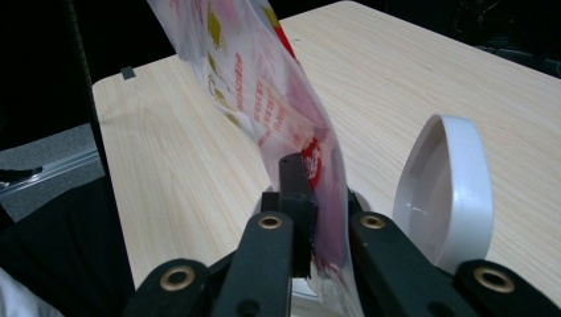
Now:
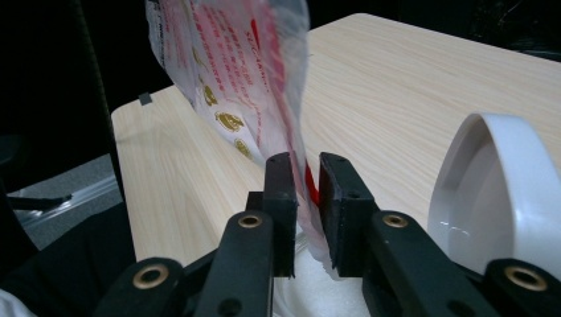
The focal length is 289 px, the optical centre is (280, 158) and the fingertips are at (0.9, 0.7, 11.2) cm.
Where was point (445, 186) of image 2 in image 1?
[410, 174]
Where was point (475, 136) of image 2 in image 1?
[435, 135]
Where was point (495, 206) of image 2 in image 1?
[447, 192]
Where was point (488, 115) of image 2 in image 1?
[446, 117]
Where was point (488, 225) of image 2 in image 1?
[441, 206]
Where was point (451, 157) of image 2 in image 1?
[416, 151]
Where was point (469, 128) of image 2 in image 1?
[430, 128]
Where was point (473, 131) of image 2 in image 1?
[433, 130]
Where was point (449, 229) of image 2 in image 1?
[410, 209]
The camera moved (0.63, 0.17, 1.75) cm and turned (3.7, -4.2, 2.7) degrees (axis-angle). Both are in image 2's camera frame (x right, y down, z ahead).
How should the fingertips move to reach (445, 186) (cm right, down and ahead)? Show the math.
In image 1: (410, 174)
Lens distortion: small
Corrected for the turn = (410, 174) rotated by (-3.7, 4.2, -2.7) degrees = (438, 187)
Disparity in x = 438 - 445 = -7 px, too small to triangulate
Estimated depth ≈ 13.6 cm
Right of the camera = (x - centre x) × depth / focal length = (445 - 280) × 13.6 / 289 = 7.8 cm
Down from the camera = (y - centre y) × depth / focal length = (186 - 158) × 13.6 / 289 = 1.3 cm
Offset = (right, down, depth) - fingertips = (7.8, 1.3, 13.6) - (0.9, 0.7, 11.2) = (6.9, 0.6, 2.4) cm
Would closing now pinch that exact spot? no
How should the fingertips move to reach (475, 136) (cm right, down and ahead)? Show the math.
In image 1: (435, 135)
Lens distortion: small
Corrected for the turn = (435, 135) rotated by (-3.7, 4.2, -2.7) degrees = (462, 145)
Disparity in x = 462 - 475 = -13 px
Pixels from centre = 462 - 280 = 182 px
Depth = (focal length × move right - pixels from centre × move ahead) / disparity = (289 × 0.63 - 182 × 1.75) / (-13) = (182.07 - 318.5) / (-13) = -136.43 / (-13) = 10.5 cm
Right of the camera = (x - centre x) × depth / focal length = (475 - 280) × 10.5 / 289 = 7.1 cm
Down from the camera = (y - centre y) × depth / focal length = (136 - 158) × 10.5 / 289 = -0.8 cm
Offset = (right, down, depth) - fingertips = (7.1, -0.8, 10.5) - (0.9, 0.7, 11.2) = (6.2, -1.5, -0.7) cm
Would closing now pinch that exact spot? no
